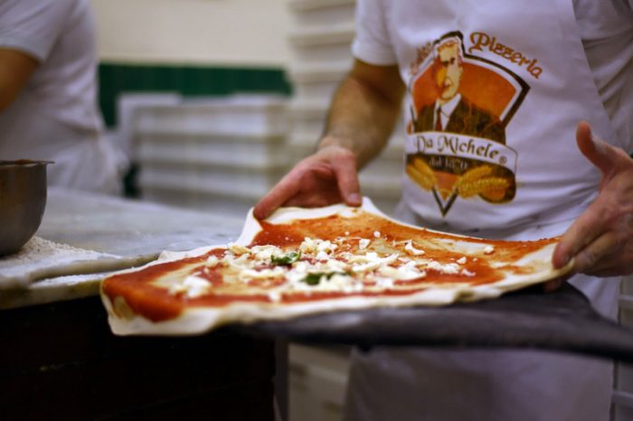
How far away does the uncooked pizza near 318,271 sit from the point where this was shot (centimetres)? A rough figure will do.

Roughly 84 cm from the viewpoint.

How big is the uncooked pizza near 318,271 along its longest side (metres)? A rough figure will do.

0.39 m, roughly.

